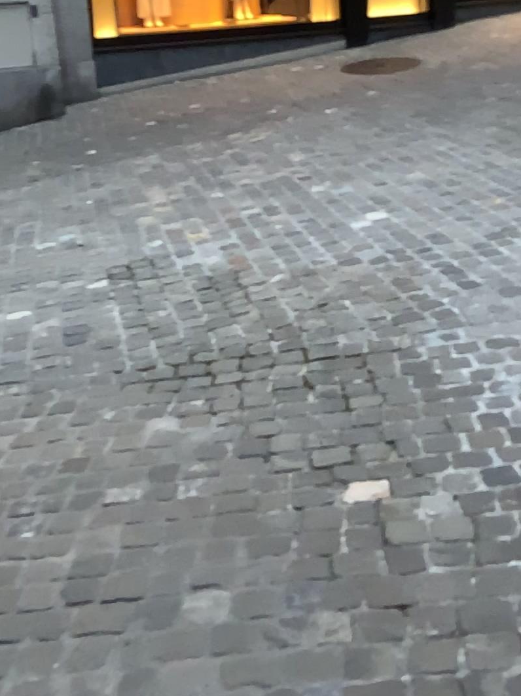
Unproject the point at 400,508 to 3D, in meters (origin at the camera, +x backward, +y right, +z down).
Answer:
(-2.45, 0.33, 0.37)

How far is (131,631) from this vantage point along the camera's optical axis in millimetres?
2133

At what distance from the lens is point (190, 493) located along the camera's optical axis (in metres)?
2.66

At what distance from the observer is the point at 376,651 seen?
197cm

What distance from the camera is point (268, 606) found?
2153 millimetres

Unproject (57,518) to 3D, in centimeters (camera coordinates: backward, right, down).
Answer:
(-262, -49, 41)

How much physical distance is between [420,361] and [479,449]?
0.63 meters

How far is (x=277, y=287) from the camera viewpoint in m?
4.12

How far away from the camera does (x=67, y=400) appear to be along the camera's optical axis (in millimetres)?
3368

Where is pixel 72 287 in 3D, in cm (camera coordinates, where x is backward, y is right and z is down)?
(-452, -81, -26)

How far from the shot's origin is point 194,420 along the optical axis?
3.09 meters

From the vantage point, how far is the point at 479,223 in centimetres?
453

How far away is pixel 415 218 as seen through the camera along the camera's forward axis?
473 centimetres
